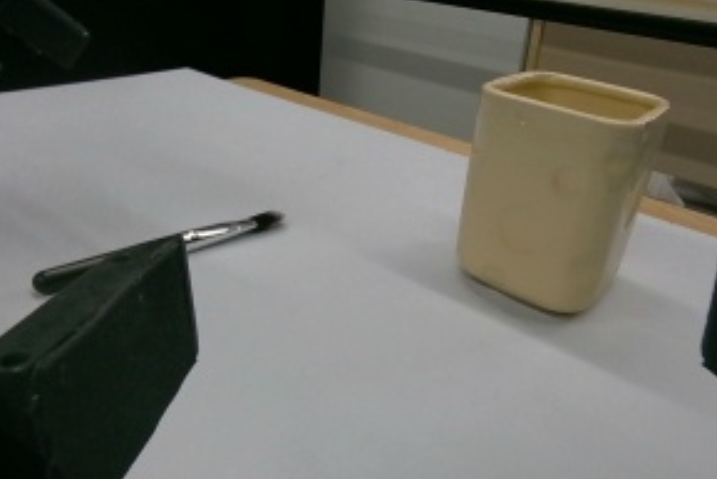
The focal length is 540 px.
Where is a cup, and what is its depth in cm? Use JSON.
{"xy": [566, 127], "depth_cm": 24.0}
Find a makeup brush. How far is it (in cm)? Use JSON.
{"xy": [222, 234], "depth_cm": 32.1}
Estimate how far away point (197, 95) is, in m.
0.60
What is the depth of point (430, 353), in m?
0.25
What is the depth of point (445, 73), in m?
1.64
